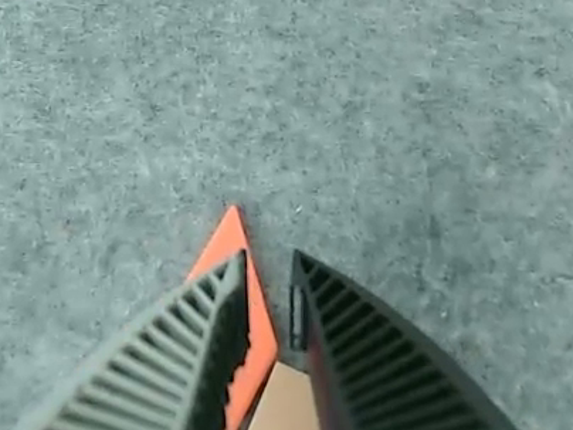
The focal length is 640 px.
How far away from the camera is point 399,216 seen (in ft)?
0.71

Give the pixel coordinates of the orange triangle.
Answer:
(231,241)

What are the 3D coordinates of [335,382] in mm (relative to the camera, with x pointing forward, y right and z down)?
(97, 7, 25)

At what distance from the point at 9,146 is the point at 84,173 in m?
0.03

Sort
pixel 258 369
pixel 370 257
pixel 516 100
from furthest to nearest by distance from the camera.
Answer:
1. pixel 516 100
2. pixel 370 257
3. pixel 258 369

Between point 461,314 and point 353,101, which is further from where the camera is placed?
point 353,101

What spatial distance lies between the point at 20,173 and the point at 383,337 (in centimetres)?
15.0

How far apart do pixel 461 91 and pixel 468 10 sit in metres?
0.04

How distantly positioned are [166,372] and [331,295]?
3.7cm

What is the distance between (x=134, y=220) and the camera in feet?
0.68

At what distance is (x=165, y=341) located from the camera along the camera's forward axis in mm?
102

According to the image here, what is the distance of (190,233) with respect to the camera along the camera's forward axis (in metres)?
0.21

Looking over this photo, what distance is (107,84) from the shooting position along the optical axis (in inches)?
8.82

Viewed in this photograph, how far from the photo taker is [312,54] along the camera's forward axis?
9.25 inches

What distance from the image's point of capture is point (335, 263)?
0.682 feet

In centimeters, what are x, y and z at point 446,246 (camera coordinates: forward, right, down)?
(21.3, 5.3, 1.0)

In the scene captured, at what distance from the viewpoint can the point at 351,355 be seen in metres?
0.10

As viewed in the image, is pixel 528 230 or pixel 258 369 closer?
pixel 258 369
